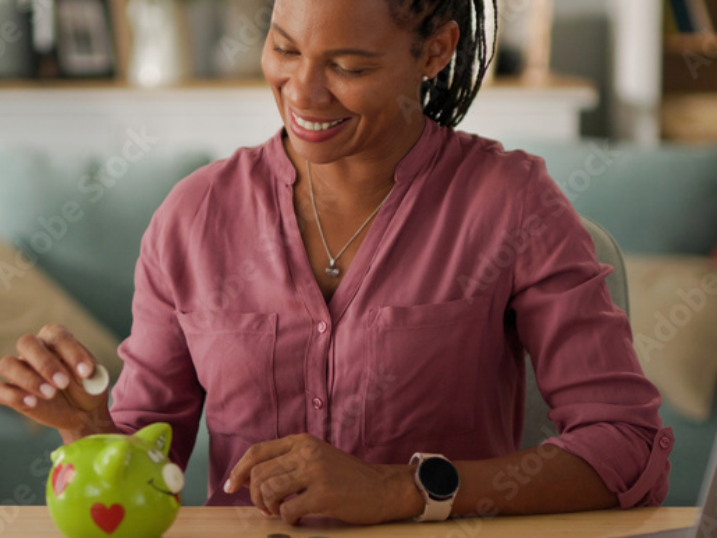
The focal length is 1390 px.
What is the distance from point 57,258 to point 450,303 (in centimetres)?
179

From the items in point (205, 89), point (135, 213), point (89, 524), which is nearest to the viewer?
point (89, 524)

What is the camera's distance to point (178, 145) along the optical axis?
4.20m

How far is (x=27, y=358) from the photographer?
1183 millimetres

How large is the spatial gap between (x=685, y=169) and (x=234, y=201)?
1.81 m

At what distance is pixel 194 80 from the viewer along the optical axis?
435cm

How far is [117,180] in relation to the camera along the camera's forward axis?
306cm

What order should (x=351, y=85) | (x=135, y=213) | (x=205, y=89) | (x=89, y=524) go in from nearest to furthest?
(x=89, y=524) < (x=351, y=85) < (x=135, y=213) < (x=205, y=89)

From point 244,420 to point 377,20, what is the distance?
0.41m

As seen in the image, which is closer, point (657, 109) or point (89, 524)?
point (89, 524)

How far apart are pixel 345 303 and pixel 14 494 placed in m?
1.45

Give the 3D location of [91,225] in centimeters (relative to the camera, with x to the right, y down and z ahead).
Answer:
(-58, -9, 301)

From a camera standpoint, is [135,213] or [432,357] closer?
[432,357]

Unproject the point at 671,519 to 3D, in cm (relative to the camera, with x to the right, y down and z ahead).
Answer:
(27, 21, 119)

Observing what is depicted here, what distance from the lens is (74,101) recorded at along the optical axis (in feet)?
13.7

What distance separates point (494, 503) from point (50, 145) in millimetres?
3202

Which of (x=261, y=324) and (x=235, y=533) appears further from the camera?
(x=261, y=324)

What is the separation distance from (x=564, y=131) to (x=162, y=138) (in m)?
1.22

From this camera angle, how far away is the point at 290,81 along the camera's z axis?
4.34ft

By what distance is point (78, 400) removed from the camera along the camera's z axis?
4.08 ft

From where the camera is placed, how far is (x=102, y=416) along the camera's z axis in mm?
1280

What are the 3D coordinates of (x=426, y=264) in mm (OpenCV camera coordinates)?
(68, -5, 1376)

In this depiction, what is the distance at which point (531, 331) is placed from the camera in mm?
1364
